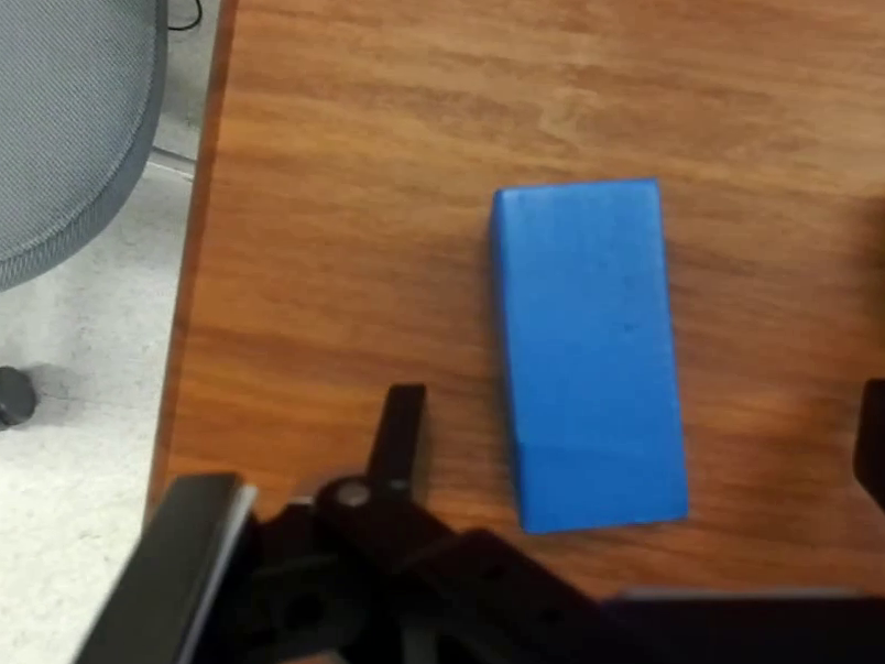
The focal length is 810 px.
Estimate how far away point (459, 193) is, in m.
0.175
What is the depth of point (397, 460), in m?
0.123
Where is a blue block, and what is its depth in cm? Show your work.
Position in the image: (578, 232)
Opposite edges: (571, 186), (604, 525)
Apparent span = sqrt((604 - 571)^2 + (525 - 186)^2) = 341 px
True span ≈ 6.0 cm
Depth = focal length * true span / apparent span = 810 * 6.0 / 341 = 14.3 cm
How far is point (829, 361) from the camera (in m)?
0.177
